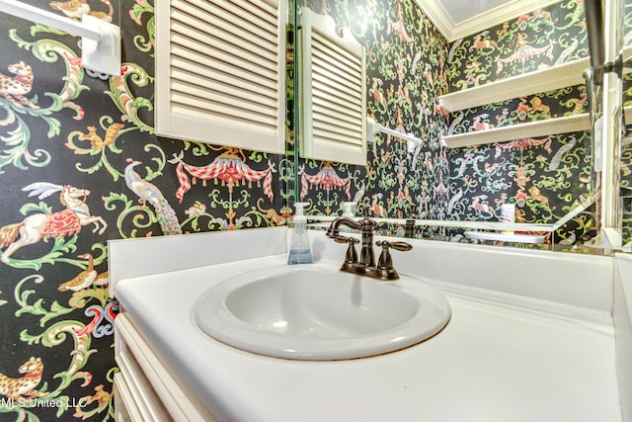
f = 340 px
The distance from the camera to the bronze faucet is 72.5 centimetres.
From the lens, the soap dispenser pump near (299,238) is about 87.3 centimetres away.
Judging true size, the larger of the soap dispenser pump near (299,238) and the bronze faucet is the bronze faucet.
